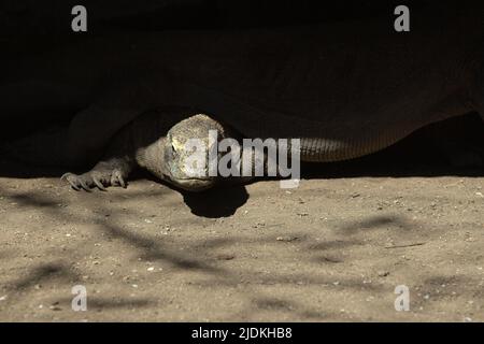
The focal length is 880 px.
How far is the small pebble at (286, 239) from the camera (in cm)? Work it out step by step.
Edges: (275, 239), (298, 239)
True size ≈ 12.3 cm
Size in pixels = 298 - 275 = 23 px
Distance from the camera = focal length · true size / size in pixels = 880 · 12.3 / 23 = 470.6 cm
